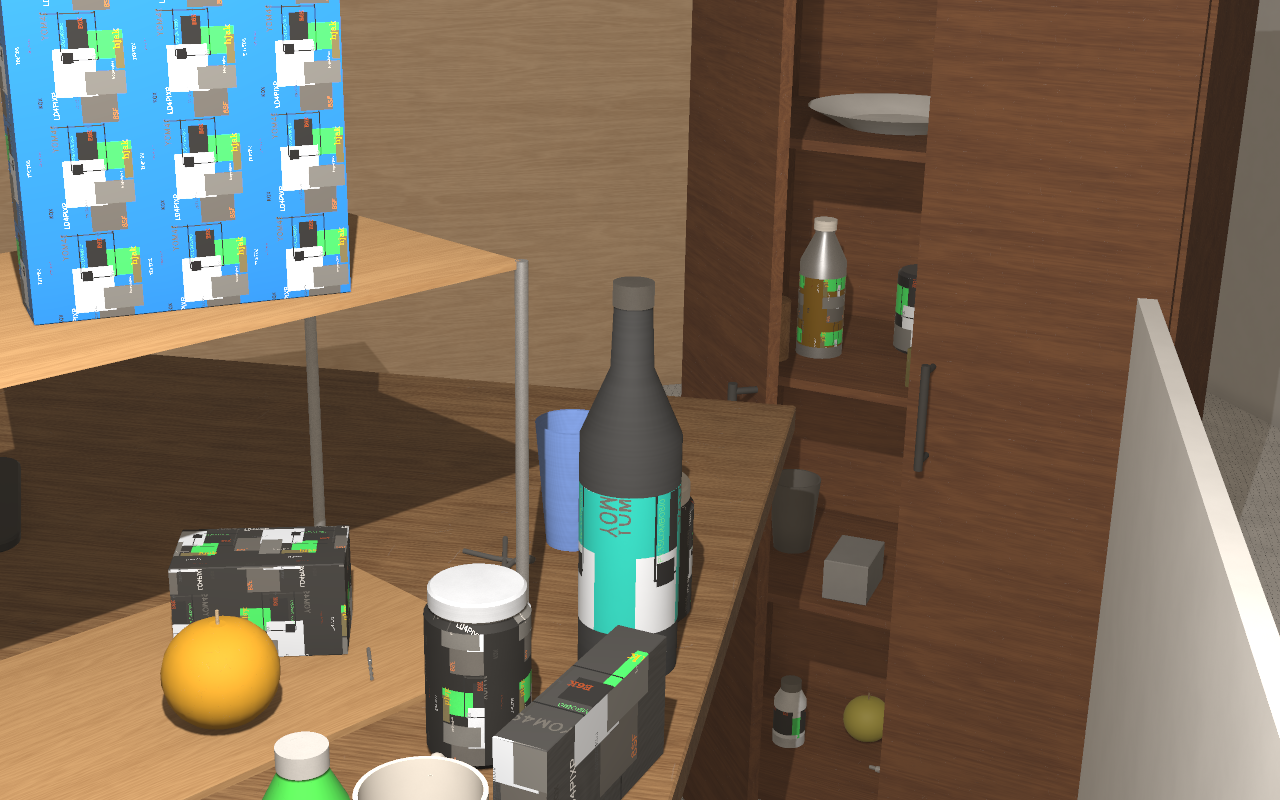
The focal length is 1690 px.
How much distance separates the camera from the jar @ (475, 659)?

1.1 metres

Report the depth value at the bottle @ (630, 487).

1.2 metres

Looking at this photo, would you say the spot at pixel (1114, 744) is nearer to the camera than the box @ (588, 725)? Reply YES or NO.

NO

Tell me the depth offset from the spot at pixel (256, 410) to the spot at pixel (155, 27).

-0.8 metres

